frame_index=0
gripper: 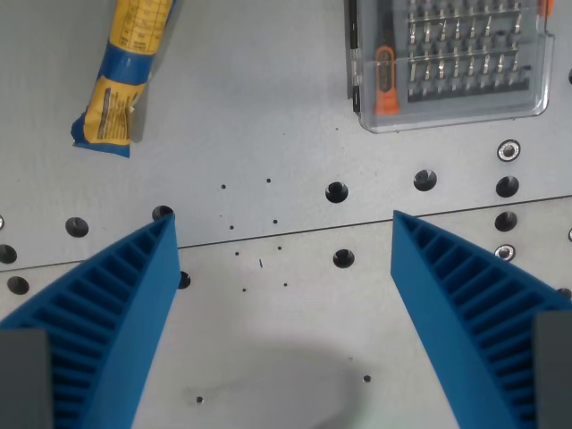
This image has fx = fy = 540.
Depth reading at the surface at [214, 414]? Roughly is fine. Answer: Looking through the camera, the surface at [214, 414] is about 21 inches away.
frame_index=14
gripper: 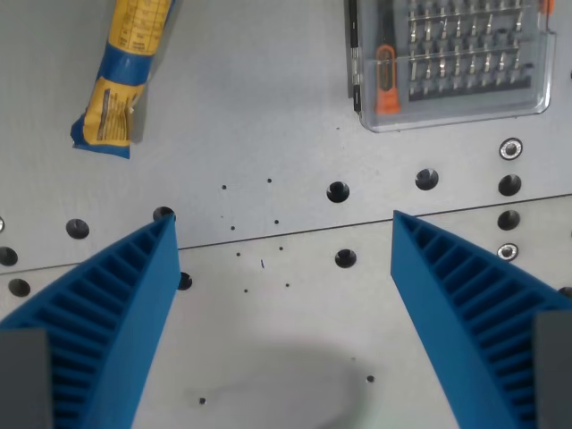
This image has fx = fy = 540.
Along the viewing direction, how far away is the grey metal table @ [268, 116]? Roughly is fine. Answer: Measured from the camera, the grey metal table @ [268, 116] is 16 inches away.
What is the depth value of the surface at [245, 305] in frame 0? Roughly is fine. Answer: The surface at [245, 305] in frame 0 is at a depth of 19 inches.
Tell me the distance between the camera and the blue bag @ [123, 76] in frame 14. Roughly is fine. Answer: The camera is separated from the blue bag @ [123, 76] in frame 14 by 14 inches.
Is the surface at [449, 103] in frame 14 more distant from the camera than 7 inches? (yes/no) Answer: yes
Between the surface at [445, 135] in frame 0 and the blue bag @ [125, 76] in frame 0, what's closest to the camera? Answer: Of the surface at [445, 135] in frame 0 and the blue bag @ [125, 76] in frame 0, nearest the camera position is the blue bag @ [125, 76] in frame 0.
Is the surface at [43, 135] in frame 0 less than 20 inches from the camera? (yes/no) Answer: yes
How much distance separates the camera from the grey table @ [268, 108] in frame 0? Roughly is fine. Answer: In camera coordinates, the grey table @ [268, 108] in frame 0 has a depth of 16 inches.
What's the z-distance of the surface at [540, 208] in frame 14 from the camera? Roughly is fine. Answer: Seen from the camera, the surface at [540, 208] in frame 14 lies at a depth of 18 inches.
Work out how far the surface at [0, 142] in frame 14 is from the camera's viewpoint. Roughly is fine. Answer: The surface at [0, 142] in frame 14 sits 16 inches from the camera.
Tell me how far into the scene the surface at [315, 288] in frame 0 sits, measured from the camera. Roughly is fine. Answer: The range from the camera to the surface at [315, 288] in frame 0 is 19 inches.
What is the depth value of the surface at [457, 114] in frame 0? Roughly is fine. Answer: The camera depth at the surface at [457, 114] in frame 0 is 15 inches.
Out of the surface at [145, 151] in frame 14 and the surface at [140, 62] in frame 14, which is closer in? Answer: Between the surface at [140, 62] in frame 14 and the surface at [145, 151] in frame 14, the nearer to the camera turns out to be the surface at [140, 62] in frame 14.
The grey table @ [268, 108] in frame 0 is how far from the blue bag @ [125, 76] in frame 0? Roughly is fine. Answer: As the crow flies, the blue bag @ [125, 76] in frame 0 to the grey table @ [268, 108] in frame 0 is 4 inches.
